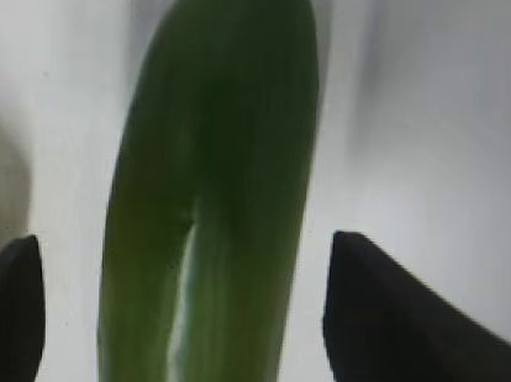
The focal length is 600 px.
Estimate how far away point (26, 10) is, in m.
0.163
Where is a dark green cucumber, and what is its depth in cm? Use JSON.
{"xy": [212, 170], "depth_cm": 12.3}
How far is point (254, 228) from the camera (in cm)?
12.8
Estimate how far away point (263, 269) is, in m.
0.132
